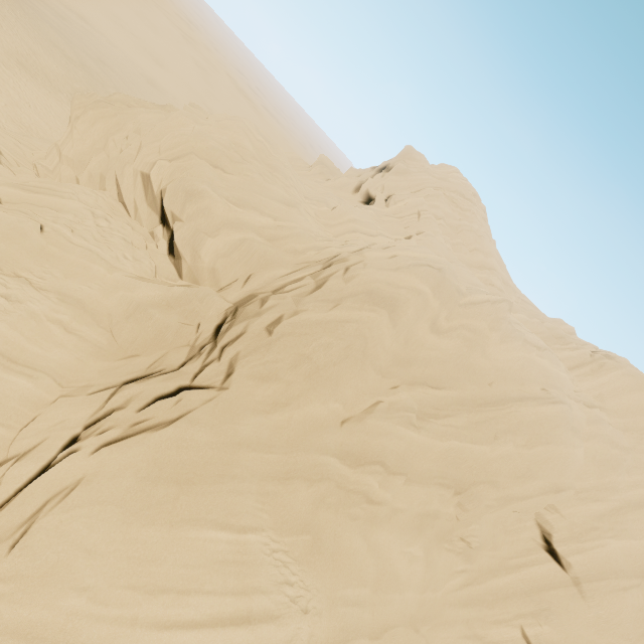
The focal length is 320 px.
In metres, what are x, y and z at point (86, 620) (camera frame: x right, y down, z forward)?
(-4.47, 5.65, 6.10)

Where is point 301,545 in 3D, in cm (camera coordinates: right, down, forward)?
(-53, 580, 834)

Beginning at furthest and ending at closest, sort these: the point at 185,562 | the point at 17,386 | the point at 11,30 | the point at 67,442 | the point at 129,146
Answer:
the point at 11,30 → the point at 129,146 → the point at 17,386 → the point at 67,442 → the point at 185,562

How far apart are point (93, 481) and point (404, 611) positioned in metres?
9.40

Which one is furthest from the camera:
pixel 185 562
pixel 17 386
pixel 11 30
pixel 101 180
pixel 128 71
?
pixel 128 71

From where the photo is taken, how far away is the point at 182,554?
7105 millimetres

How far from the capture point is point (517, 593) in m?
12.6

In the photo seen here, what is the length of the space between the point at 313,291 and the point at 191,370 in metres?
4.72

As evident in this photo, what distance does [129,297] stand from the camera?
1184cm

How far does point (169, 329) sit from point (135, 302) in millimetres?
1578

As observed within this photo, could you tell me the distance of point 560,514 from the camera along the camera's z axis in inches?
511

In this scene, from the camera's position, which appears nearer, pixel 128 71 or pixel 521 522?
pixel 521 522

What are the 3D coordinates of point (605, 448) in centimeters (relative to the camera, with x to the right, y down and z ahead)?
(1176, 524, 1337)

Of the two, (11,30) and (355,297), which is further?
(11,30)

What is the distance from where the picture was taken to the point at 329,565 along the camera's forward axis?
28.1ft

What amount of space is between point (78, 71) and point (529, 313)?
62389 mm

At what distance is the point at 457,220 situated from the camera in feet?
65.1

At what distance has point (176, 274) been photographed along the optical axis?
15156 millimetres

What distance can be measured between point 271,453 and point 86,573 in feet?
14.1

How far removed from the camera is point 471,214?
21188 mm

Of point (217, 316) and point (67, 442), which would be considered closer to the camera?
point (67, 442)

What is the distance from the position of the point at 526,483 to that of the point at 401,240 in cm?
1018

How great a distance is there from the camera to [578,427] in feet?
43.0
